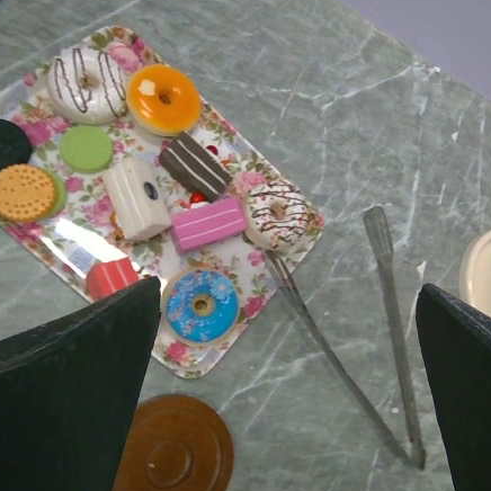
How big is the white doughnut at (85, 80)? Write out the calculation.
True size ≈ 6.9 cm
Edge pixels: (87, 47), (87, 123)
Size in the image = 123 - 47 = 76 px
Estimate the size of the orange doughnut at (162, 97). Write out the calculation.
True size ≈ 6.7 cm
Edge pixels: (146, 66), (179, 132)
Size in the image = sqrt((179 - 146)^2 + (132 - 66)^2) = 74 px
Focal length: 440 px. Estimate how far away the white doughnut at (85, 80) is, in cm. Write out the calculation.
Depth = focal length * true size / size in the image = 440 * 6.9 / 76 = 39.9 cm
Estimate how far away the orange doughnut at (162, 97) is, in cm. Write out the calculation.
Depth = focal length * true size / size in the image = 440 * 6.7 / 74 = 39.8 cm
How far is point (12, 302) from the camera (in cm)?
35.9
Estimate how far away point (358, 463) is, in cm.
44.0
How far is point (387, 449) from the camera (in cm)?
45.4
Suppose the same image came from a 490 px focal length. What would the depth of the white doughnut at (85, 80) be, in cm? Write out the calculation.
Depth = focal length * true size / size in the image = 490 * 6.9 / 76 = 44.5 cm
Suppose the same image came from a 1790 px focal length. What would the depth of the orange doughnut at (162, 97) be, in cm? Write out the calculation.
Depth = focal length * true size / size in the image = 1790 * 6.7 / 74 = 162.1 cm
